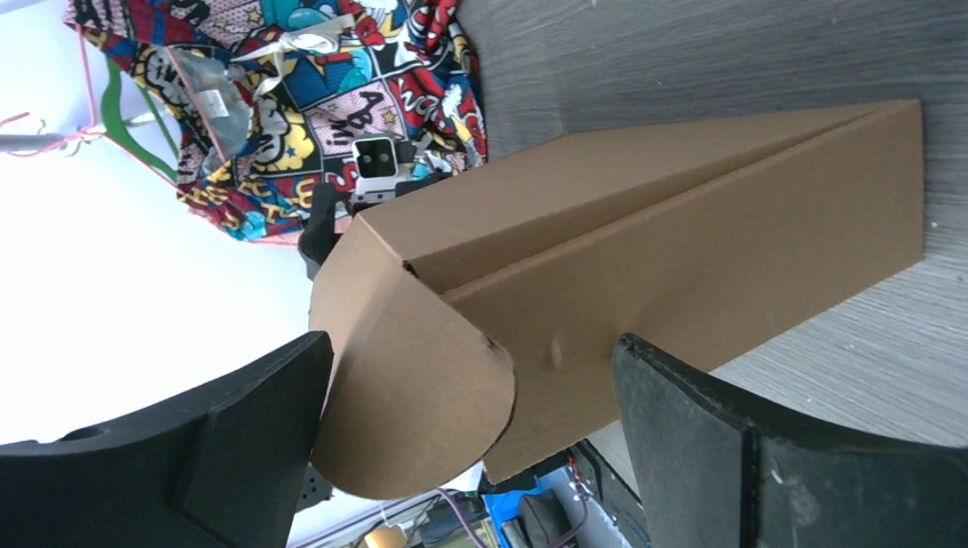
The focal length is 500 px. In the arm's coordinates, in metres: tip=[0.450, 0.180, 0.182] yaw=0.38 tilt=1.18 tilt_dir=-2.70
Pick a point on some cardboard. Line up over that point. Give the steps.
Cardboard: at (687, 234)
Going straight down, the gripper lands at: (879, 192)
Gap right in the picture: about 0.004 m
Gap up in the picture: about 0.024 m (measured in the arm's xy plane; from this camera angle, the point appears below the landing spot)
Picture right, in the arm's axes = (cos(yaw), sin(yaw)) = (cos(0.38), sin(0.38)) = (0.929, 0.371)
Picture up, in the arm's axes = (-sin(yaw), cos(yaw)) = (-0.371, 0.929)
Move = gap right * picture right + gap up * picture up = 0.004 * (0.929, 0.371) + 0.024 * (-0.371, 0.929) = (-0.005, 0.024) m
Goal = tip + move = (0.450, 0.180) + (-0.005, 0.024) = (0.445, 0.204) m
Distance to move = sqrt((-0.005)^2 + 0.024^2) = 0.025 m
Lined up before the move (within 0.02 m)? 0.025 >= 0.02, so no
